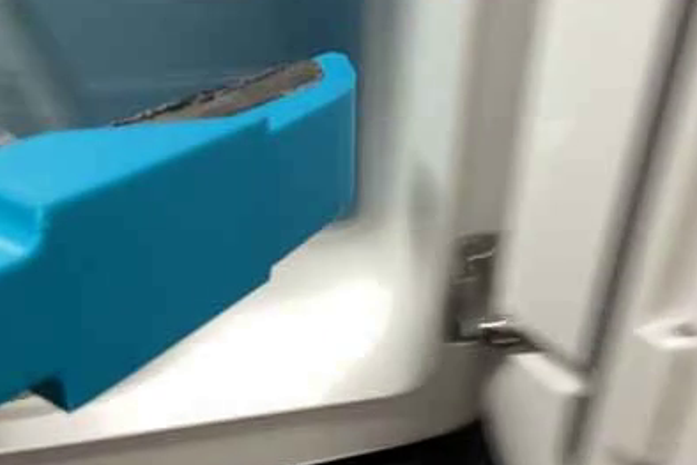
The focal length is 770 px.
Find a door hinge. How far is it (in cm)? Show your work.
Location: (473, 322)
Edges: (458, 242), (492, 346)
Span in pixels = √((492 - 458)² + (346 - 242)²) = 109 px
Physical span ≈ 2.6 cm
Depth = focal length · physical span / span in pixels = 770 · 2.6 / 109 = 18.4 cm
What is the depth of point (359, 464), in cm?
19.4
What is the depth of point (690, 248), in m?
0.131
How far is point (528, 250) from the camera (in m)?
0.157
